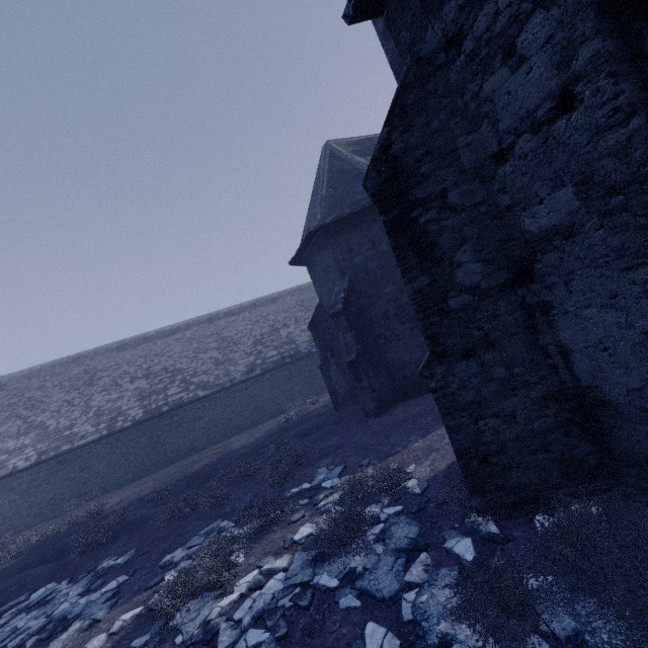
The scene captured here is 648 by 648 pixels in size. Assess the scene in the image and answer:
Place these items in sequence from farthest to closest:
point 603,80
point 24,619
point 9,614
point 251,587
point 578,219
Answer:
1. point 9,614
2. point 24,619
3. point 251,587
4. point 578,219
5. point 603,80

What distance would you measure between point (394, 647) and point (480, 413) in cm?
269

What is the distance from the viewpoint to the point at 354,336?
1181cm

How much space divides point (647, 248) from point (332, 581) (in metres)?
5.22

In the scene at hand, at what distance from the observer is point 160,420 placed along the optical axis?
749 inches

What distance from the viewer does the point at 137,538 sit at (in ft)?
29.3

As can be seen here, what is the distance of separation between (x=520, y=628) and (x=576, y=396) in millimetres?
2564

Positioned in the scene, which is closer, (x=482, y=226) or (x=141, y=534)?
(x=482, y=226)

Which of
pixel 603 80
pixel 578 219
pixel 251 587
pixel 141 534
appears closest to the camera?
pixel 603 80

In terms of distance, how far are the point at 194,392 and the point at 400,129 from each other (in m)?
19.4

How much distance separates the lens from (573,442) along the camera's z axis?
4.03 m

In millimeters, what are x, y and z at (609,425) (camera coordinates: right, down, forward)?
(3330, 1189, 3785)

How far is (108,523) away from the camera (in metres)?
11.0

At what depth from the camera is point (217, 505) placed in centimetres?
862

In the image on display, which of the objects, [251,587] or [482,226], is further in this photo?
[251,587]

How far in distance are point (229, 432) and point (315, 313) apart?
1041cm

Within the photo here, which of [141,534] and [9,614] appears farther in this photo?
[141,534]

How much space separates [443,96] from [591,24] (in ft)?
5.29

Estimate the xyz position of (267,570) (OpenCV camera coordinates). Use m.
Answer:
(-0.89, 3.91, 5.14)

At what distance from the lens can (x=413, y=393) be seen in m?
12.0

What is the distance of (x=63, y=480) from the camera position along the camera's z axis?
17047mm

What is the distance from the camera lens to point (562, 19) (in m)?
3.01

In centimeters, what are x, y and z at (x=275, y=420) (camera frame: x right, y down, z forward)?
(-279, 561, 1878)
